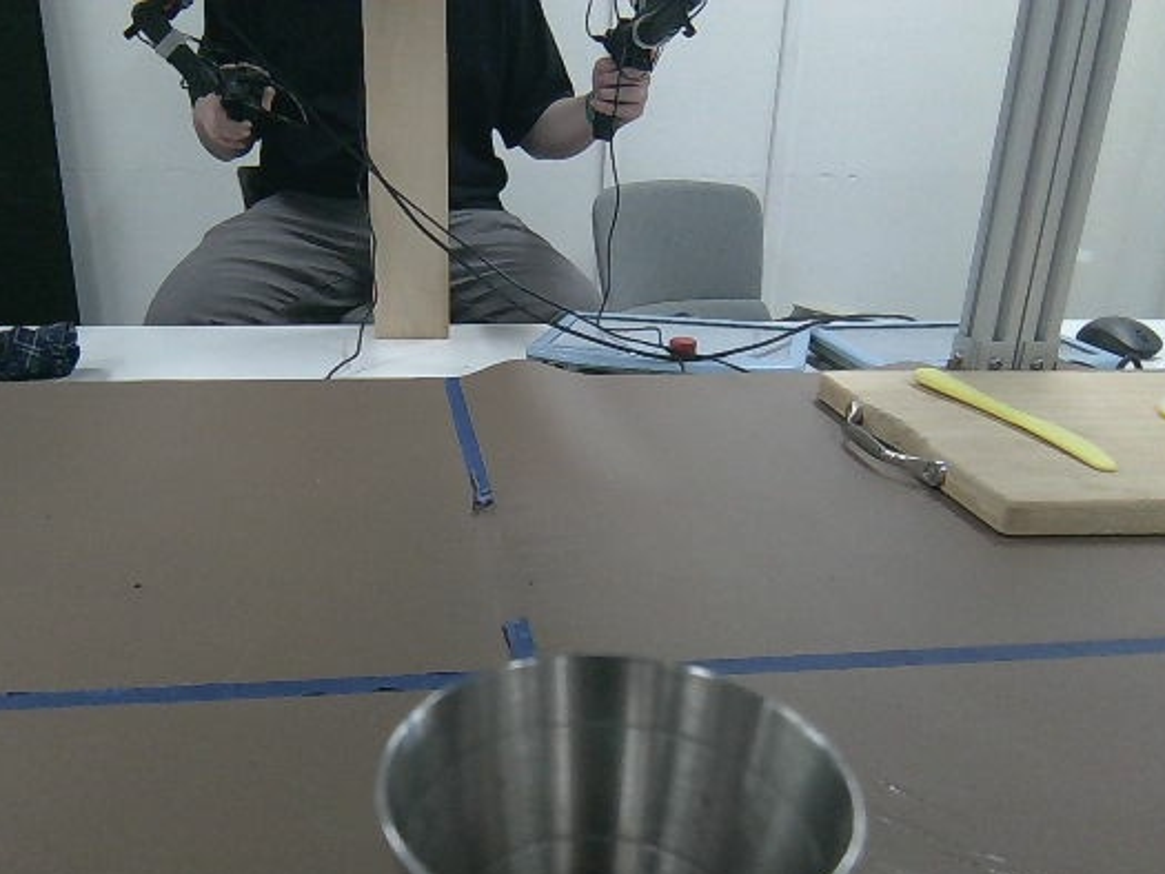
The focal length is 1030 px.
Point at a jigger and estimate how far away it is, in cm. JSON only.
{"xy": [620, 832], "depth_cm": 13.0}
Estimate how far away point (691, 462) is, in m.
0.556
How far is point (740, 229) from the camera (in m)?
2.233
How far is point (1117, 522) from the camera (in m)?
0.466
